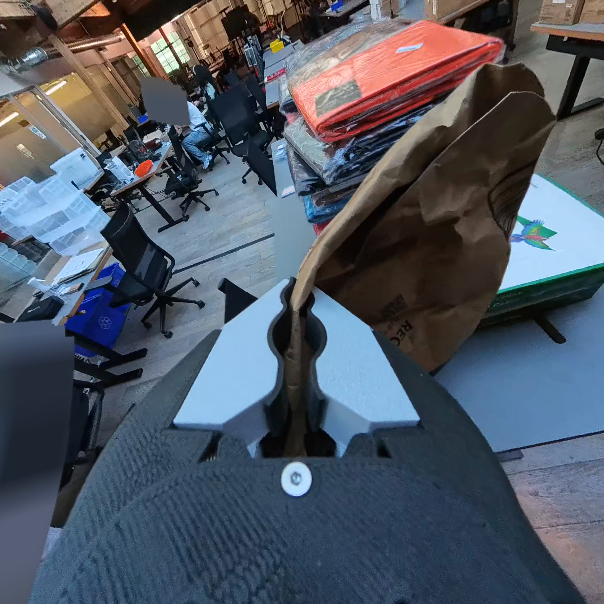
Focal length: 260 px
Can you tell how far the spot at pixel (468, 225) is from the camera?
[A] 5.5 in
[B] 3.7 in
A
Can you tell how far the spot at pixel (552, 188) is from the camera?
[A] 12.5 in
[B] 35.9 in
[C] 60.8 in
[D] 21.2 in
D
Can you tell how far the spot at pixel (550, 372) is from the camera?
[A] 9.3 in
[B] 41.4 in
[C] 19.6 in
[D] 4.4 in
C
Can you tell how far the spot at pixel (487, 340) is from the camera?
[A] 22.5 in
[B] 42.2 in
A
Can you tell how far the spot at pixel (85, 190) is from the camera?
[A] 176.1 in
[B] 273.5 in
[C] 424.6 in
A
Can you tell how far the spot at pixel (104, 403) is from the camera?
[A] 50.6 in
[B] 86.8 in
B
